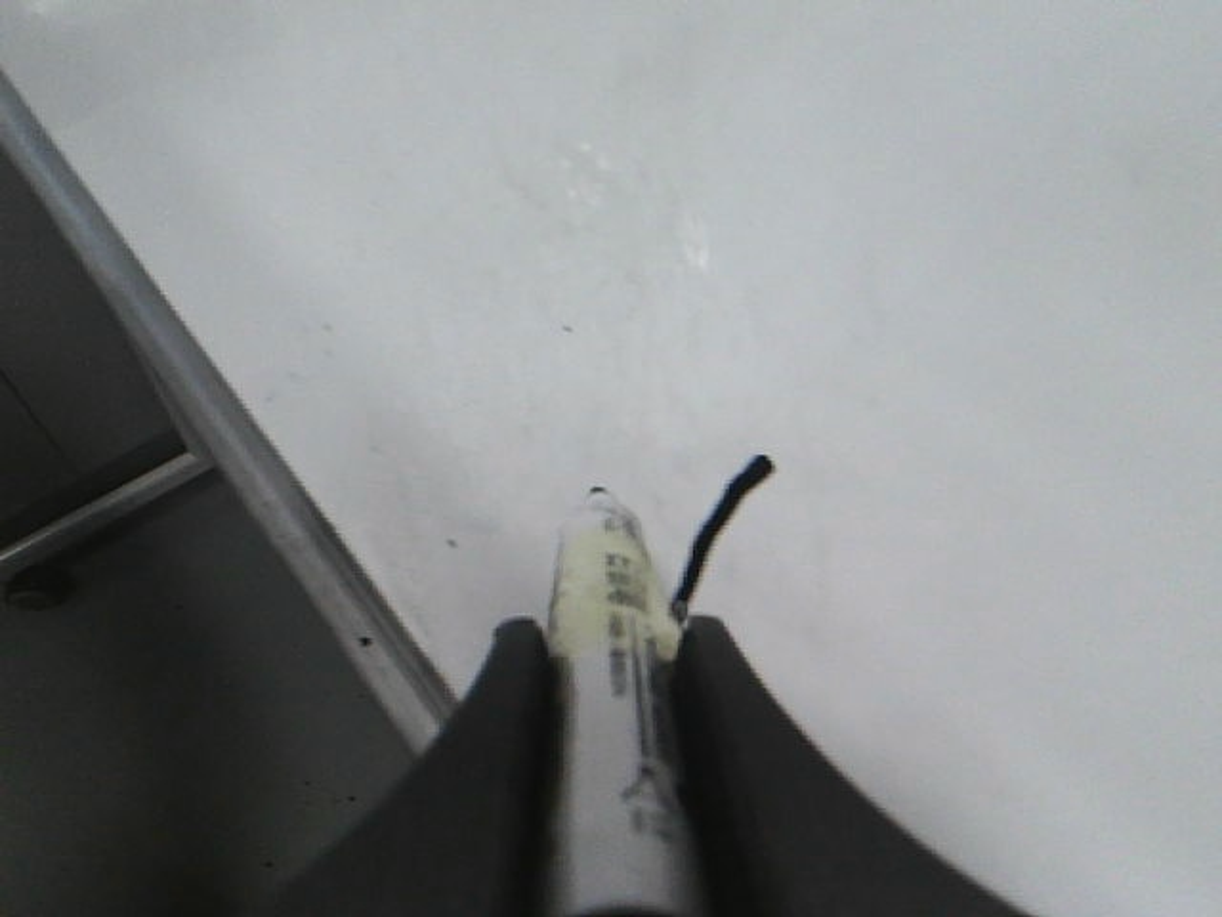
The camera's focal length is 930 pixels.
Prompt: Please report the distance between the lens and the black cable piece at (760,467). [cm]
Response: Roughly 20.9 centimetres.

